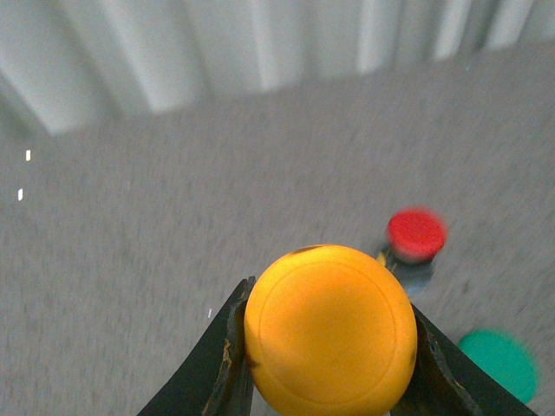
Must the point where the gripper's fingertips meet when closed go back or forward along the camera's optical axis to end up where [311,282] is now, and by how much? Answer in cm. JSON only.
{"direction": "back", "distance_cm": 2.5}

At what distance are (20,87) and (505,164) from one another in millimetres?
584

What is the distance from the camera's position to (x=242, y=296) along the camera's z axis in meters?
0.085

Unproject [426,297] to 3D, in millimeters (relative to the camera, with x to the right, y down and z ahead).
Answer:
(119, 68, 276)

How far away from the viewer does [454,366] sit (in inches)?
2.63

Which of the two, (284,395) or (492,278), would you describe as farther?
(492,278)

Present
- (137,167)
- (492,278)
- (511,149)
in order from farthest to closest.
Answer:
(137,167) → (511,149) → (492,278)

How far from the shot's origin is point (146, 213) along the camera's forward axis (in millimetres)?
373

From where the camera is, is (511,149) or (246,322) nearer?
(246,322)

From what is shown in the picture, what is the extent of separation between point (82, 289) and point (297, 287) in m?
0.314

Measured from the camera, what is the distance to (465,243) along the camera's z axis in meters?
0.302

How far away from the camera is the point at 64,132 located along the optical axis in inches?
19.42

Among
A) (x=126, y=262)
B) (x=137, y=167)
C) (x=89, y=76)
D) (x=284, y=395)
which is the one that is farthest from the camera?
(x=89, y=76)

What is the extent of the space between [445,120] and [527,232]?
0.166 m

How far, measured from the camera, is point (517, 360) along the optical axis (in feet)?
0.576

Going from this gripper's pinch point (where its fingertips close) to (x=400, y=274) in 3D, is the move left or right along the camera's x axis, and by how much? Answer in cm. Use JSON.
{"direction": "right", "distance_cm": 8.1}

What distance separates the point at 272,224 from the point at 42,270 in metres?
0.235

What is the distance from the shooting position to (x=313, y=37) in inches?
18.25

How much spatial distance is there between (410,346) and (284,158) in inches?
13.48

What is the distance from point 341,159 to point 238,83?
0.684 ft

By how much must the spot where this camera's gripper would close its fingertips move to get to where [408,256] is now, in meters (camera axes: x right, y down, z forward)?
(0.079, 0.008, 0.131)

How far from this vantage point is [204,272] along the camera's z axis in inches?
12.51

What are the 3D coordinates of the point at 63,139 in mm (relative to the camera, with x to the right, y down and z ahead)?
(-299, -103, 481)

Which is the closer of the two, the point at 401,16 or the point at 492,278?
the point at 492,278

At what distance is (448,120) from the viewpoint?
1.335ft

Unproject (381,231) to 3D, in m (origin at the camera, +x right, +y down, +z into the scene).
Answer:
(0.097, 0.017, 0.322)

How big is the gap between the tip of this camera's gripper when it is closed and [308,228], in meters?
0.234
